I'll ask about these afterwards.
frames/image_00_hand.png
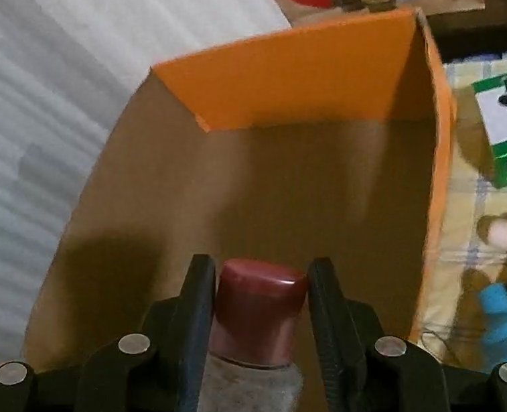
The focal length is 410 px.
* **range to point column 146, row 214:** 34.9 cm
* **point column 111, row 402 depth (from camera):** 6.7 cm
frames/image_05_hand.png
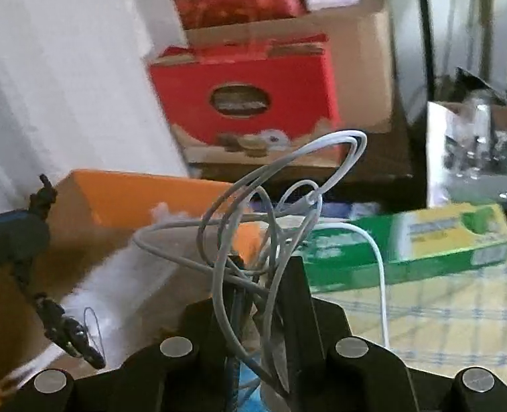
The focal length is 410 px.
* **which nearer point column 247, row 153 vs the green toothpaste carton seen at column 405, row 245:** The green toothpaste carton seen at column 405, row 245
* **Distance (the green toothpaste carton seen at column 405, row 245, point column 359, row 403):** 30.8 cm
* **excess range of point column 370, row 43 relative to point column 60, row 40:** 19.8 cm
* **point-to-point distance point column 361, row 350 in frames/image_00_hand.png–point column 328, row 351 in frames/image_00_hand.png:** 0.8 cm
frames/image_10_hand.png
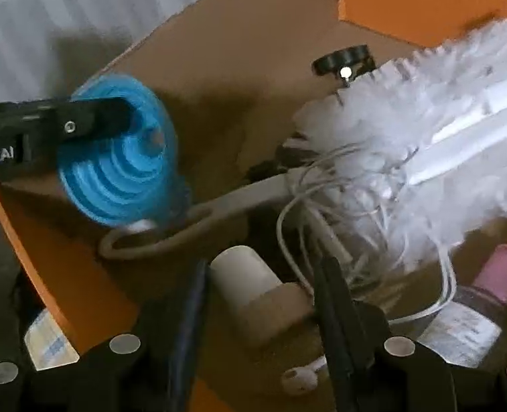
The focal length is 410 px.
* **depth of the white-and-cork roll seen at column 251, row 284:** 11.9 cm
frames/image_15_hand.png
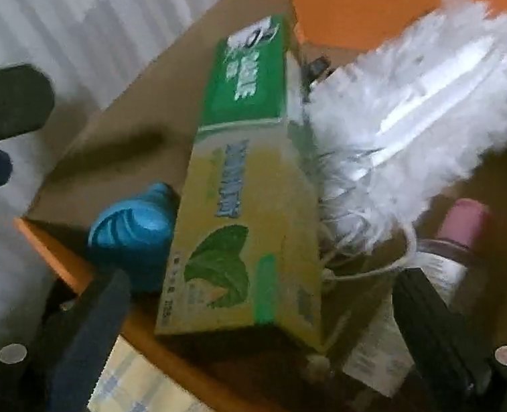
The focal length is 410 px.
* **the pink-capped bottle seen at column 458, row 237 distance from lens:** 18.8 cm
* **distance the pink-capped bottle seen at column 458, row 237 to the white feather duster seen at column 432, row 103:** 7.6 cm
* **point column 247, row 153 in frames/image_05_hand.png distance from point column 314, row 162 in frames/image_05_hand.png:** 13.2 cm
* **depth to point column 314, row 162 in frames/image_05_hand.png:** 76.2 cm
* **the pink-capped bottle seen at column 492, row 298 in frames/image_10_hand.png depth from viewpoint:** 15.2 cm
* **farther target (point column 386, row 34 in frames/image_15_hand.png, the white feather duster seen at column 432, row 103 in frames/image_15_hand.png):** Point column 386, row 34 in frames/image_15_hand.png
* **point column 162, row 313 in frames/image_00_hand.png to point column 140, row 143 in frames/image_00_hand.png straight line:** 26.5 cm
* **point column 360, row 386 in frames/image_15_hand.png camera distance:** 17.5 cm
